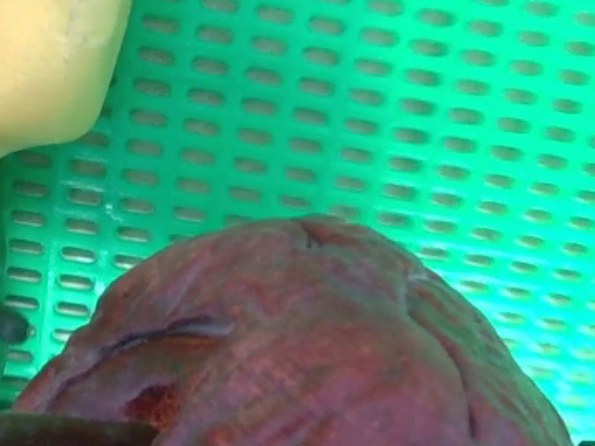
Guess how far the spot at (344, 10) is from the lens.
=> About 14.2 cm
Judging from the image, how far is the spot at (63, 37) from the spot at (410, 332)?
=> About 7.0 cm
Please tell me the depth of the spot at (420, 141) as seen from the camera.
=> About 15.1 cm
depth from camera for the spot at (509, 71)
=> About 14.9 cm
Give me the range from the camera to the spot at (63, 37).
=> About 10.0 cm
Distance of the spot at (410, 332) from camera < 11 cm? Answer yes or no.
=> Yes
